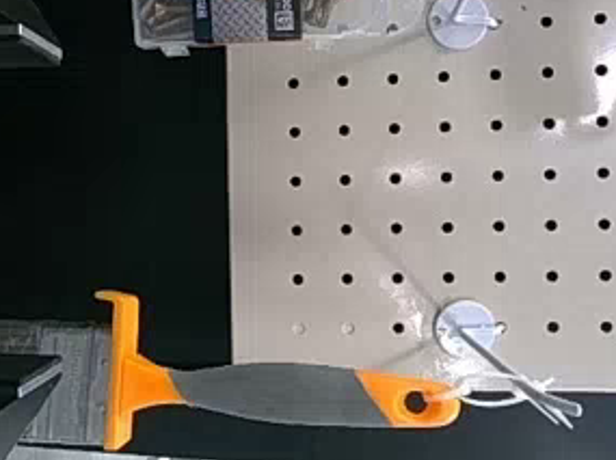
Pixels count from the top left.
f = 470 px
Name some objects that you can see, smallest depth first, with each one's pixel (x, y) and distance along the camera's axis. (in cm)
orange gray scraper: [290, 394]; 19.1 cm
metal pegboard hook: [465, 327]; 27.5 cm

